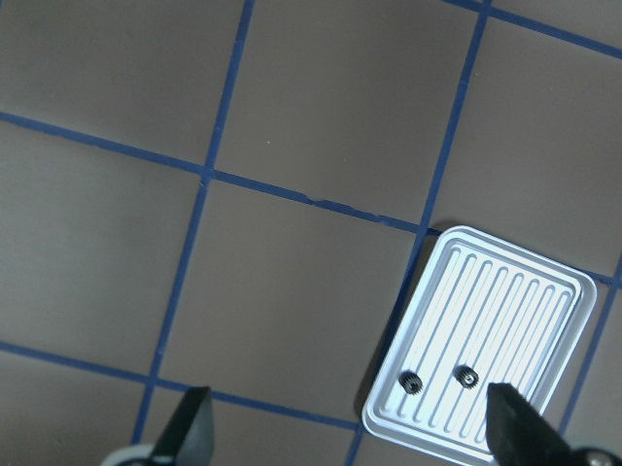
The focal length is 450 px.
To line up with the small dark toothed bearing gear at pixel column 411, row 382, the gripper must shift right.
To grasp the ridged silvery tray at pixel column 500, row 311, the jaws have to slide right.
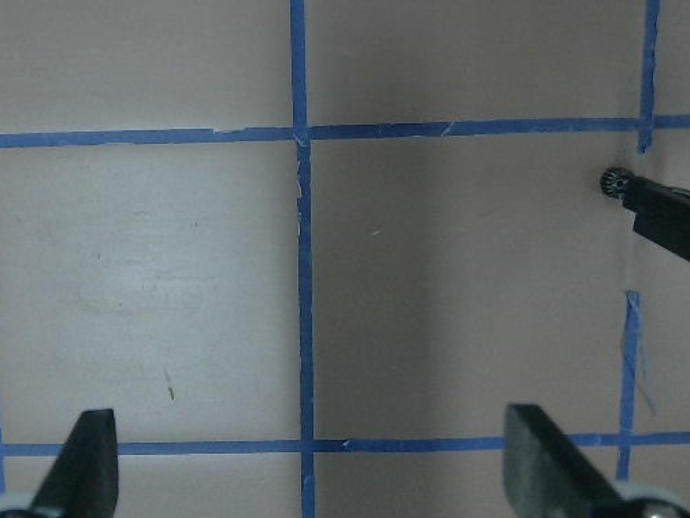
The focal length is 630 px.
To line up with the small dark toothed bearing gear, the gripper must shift right.
